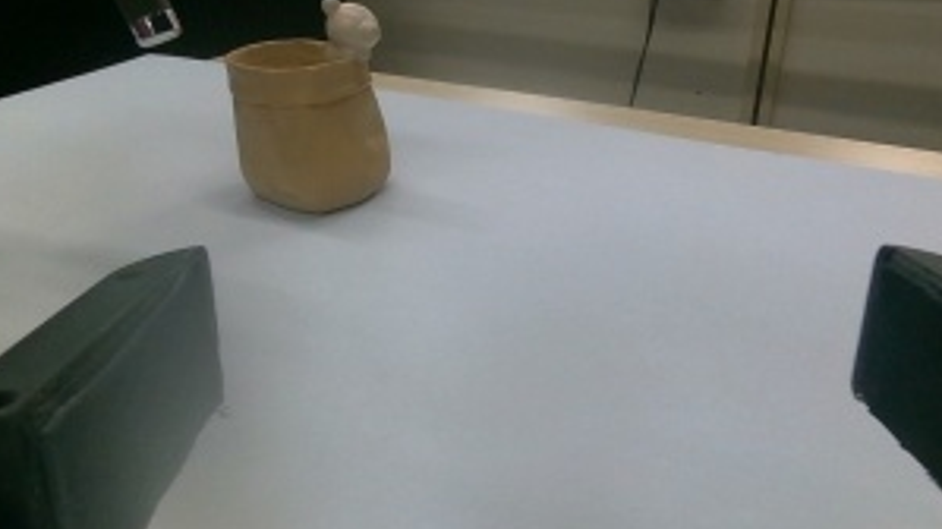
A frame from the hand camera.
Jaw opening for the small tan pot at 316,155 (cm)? 7.7 centimetres.
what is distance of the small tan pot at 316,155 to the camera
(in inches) 13.8 inches.
